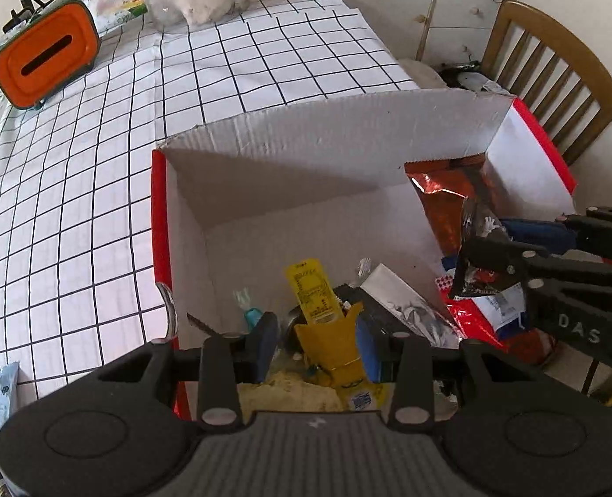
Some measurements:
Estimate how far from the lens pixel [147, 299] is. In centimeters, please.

25.3 centimeters.

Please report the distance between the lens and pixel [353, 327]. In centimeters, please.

20.5 centimeters.

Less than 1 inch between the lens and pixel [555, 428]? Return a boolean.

False

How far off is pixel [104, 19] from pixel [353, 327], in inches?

29.7 inches.

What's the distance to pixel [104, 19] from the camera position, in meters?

0.466 meters.

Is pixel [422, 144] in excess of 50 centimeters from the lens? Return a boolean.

False

